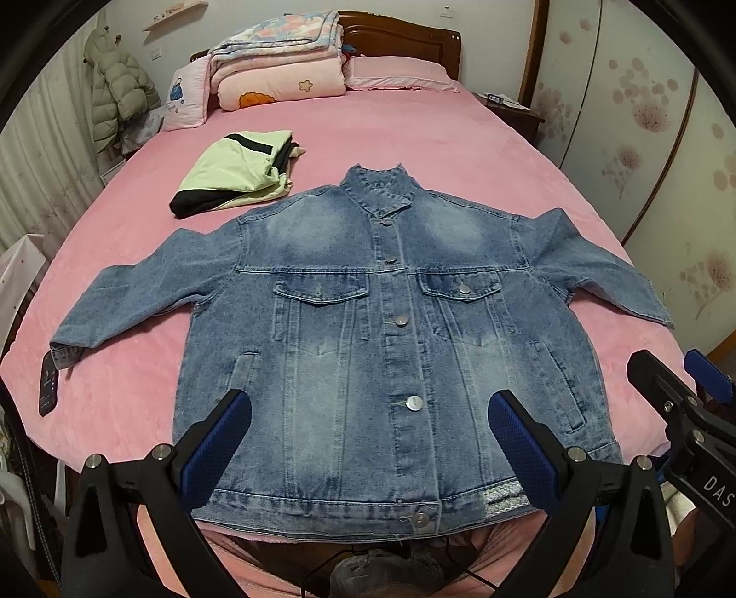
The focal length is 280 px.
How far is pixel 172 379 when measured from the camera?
0.294 m

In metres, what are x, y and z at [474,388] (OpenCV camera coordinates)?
(0.117, 0.082, 0.285)

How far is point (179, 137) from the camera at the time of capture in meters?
0.885

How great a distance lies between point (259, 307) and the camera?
1.146ft

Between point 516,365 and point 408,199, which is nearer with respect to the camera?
point 516,365

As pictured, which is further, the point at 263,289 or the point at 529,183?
the point at 529,183

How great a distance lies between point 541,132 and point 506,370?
2061 mm

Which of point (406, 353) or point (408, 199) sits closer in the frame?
point (406, 353)

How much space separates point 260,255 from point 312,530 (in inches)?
14.67

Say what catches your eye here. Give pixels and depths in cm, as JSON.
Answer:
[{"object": "pink bed", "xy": [413, 137], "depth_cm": 72.2}]

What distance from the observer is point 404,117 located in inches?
33.22

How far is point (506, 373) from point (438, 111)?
109.0 centimetres

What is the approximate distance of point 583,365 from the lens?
292mm

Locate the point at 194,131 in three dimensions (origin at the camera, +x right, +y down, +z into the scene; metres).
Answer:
(-0.766, -0.809, 0.907)

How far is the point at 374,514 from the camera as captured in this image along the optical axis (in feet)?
0.703

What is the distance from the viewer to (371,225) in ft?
1.513

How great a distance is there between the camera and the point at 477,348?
316mm

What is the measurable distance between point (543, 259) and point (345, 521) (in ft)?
1.515
